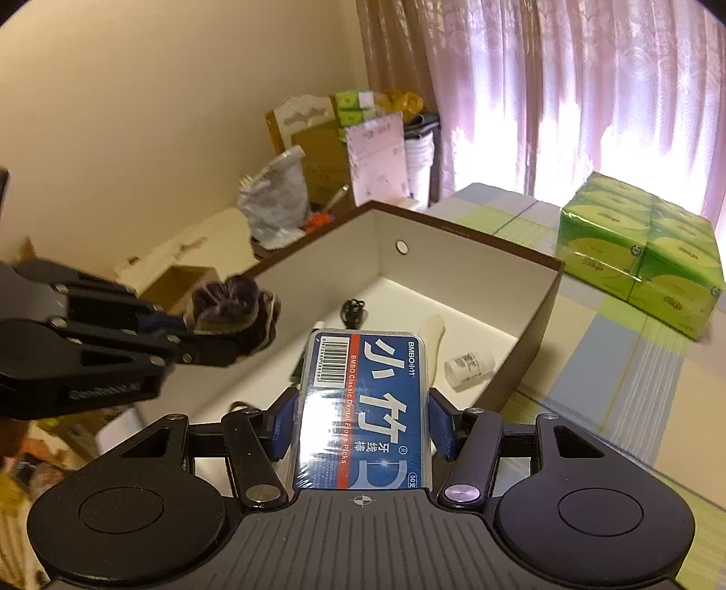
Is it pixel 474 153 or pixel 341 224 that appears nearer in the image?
pixel 341 224

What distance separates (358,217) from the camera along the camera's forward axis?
366 mm

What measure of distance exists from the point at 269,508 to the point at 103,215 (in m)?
1.610

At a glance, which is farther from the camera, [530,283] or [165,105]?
[165,105]

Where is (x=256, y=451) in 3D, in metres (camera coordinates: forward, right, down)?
(0.072, -0.024, 0.032)

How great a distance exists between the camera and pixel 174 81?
3.412ft

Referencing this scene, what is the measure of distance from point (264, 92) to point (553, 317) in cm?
160.2

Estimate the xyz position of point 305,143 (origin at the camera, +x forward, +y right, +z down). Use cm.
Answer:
(109.7, -18.5, -61.1)

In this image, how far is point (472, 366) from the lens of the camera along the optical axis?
0.309 m

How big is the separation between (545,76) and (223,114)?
1.388m

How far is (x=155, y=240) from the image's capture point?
1365 millimetres

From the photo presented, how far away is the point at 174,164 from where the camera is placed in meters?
1.254

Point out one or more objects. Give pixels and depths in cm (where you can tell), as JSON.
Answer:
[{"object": "black cable", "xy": [353, 311]}, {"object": "small white bottle", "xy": [469, 365], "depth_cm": 30.9}]

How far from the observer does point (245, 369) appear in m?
0.353

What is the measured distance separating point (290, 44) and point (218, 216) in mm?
954

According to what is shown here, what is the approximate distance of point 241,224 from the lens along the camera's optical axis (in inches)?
53.57

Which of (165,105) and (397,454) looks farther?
(165,105)

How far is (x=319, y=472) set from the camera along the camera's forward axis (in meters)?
0.095
